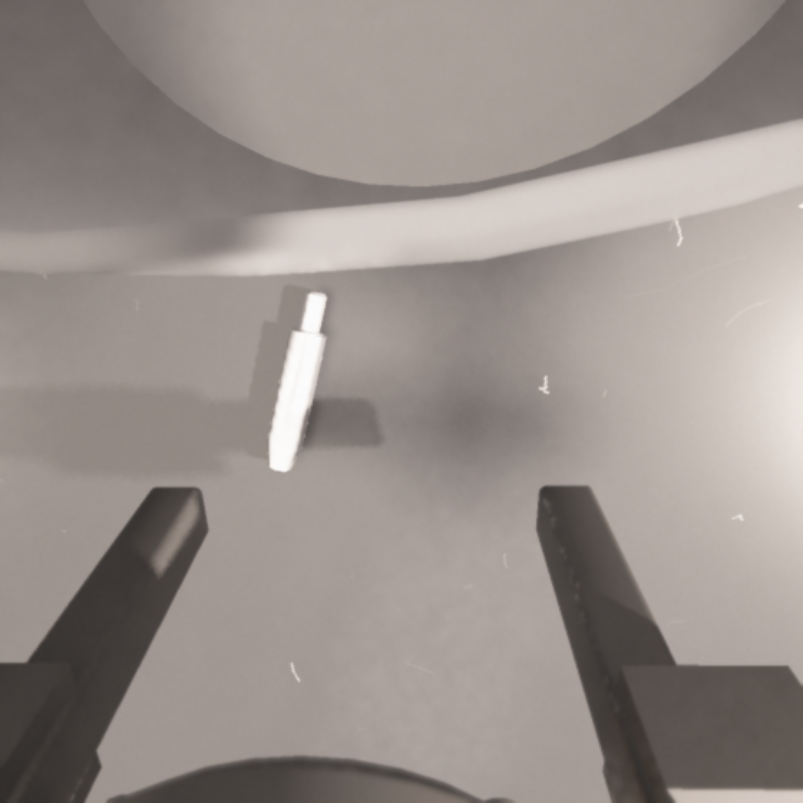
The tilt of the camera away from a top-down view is 13 deg.
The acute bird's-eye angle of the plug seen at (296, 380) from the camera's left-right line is 76 deg.
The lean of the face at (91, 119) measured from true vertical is 16 deg.
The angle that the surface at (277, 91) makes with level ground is 0 deg.
